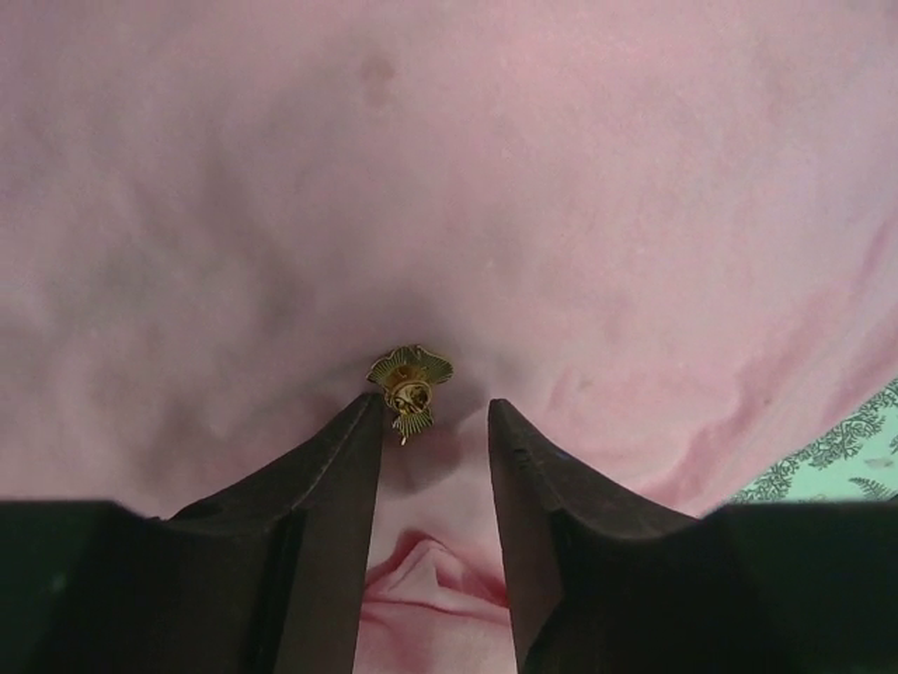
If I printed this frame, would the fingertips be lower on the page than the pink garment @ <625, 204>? Yes
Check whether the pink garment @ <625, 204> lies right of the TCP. Yes
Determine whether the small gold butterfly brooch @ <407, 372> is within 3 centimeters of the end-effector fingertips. Yes
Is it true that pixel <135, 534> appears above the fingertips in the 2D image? No
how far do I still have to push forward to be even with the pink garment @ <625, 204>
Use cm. 3.0 centimeters
